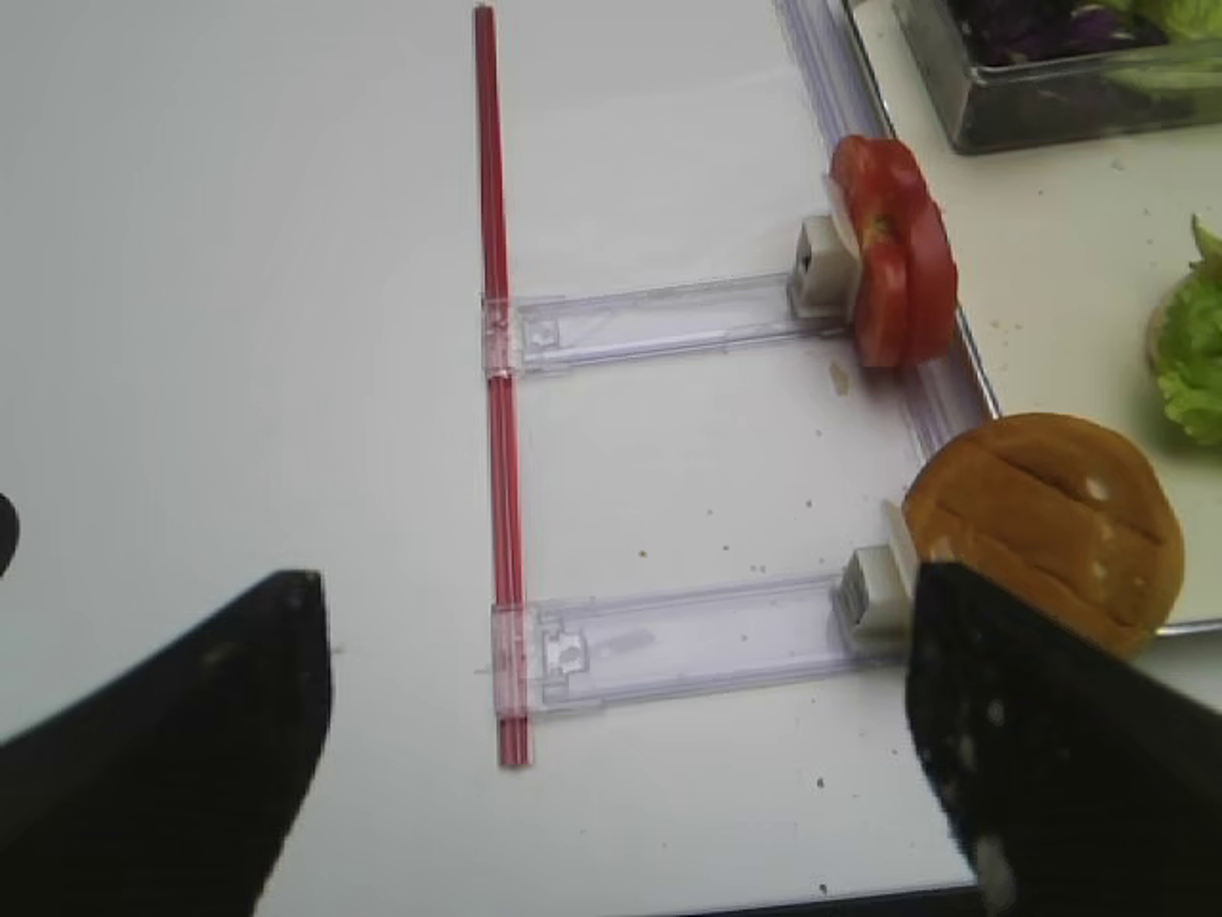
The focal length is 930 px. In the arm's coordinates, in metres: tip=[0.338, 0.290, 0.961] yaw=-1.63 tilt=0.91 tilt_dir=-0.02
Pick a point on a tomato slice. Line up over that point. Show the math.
Tomato slice: at (881, 314)
Going straight down, the gripper lands at: (639, 833)
Gap right in the image ≈ 0.091 m
Gap up in the image ≈ 0.164 m
Image right, in the arm's axes = (cos(yaw), sin(yaw)) = (cos(-1.63), sin(-1.63)) = (-0.059, -0.998)
Image up, in the arm's axes = (-sin(yaw), cos(yaw)) = (0.998, -0.059)
Move = gap right × image right + gap up × image up = 0.091 × (-0.059, -0.998) + 0.164 × (0.998, -0.059) = (0.158, -0.100) m
New position = tip + move = (0.338, 0.290) + (0.158, -0.100) = (0.496, 0.190) m
Distance to move = √(0.158² + (-0.100)²) = 0.187 m
Lined up before moving (within 0.02 m)? 0.187 ≥ 0.02, so no
